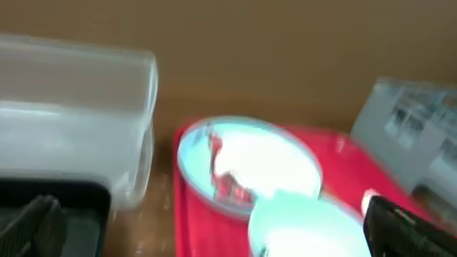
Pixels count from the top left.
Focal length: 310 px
Pick the plate at (246, 164) as your reference: is the tub at (32, 111) to the left or to the right in the frame?
left

Is it true that advancing the gripper 70 cm would make its fingertips overshoot the tub at (32, 111)? Write 1 for yes and 0 for no.
1

